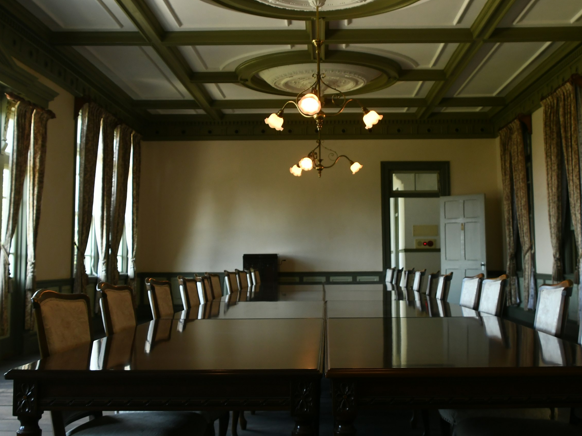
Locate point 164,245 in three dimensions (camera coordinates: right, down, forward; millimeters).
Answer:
(-2139, 455, 10953)

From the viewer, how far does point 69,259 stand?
7.79 m

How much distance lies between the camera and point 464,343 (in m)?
2.35

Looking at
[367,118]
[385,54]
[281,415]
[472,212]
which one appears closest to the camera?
[281,415]

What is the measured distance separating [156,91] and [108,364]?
7696mm

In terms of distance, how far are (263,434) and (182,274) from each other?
24.3ft

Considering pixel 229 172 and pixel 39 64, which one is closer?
pixel 39 64

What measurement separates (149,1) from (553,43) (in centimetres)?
453

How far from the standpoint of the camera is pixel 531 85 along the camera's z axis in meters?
8.69

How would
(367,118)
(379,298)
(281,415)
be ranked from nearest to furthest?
(281,415), (379,298), (367,118)

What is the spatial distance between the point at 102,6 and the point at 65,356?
4.69 metres

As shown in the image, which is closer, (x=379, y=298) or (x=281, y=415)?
(x=281, y=415)

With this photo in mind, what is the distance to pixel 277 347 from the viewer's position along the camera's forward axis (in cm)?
232

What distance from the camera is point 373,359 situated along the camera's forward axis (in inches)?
79.6

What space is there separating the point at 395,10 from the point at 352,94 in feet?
10.7

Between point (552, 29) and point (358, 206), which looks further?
point (358, 206)

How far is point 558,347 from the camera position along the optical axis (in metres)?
2.24

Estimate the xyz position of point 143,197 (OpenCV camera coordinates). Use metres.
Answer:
(-2.50, -0.36, 10.94)

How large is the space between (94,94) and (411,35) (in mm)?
4347

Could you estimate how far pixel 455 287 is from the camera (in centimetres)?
1055

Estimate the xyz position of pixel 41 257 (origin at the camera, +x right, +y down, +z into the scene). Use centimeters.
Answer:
(-268, 41, 702)

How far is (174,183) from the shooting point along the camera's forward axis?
1100 cm

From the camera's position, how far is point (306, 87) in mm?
8521
